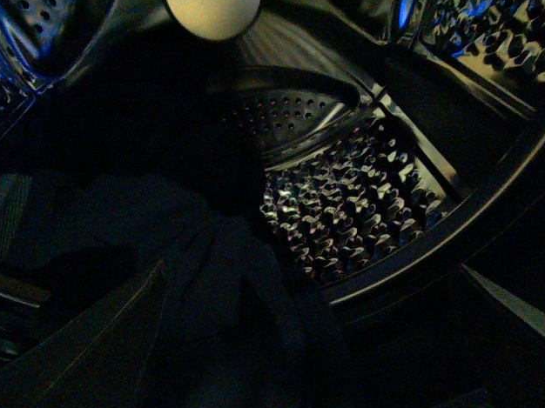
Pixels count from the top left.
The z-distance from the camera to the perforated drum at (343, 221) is 42.4 cm.
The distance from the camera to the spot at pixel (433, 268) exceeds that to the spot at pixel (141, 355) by 11.6 cm.
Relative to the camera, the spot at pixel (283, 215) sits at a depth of 48.4 cm.
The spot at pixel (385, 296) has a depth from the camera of 21.9 cm.
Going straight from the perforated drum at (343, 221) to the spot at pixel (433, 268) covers 22.1 cm.
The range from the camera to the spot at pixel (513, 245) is 17.0 cm.
